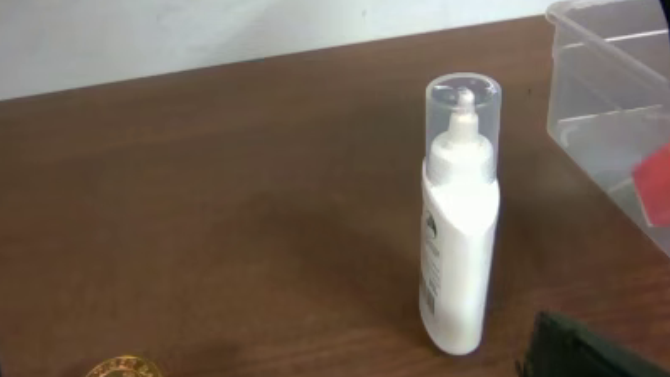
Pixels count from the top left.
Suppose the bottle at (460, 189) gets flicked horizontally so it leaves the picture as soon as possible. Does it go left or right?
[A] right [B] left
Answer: A
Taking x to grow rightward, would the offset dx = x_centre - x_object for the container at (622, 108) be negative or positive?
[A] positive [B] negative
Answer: B
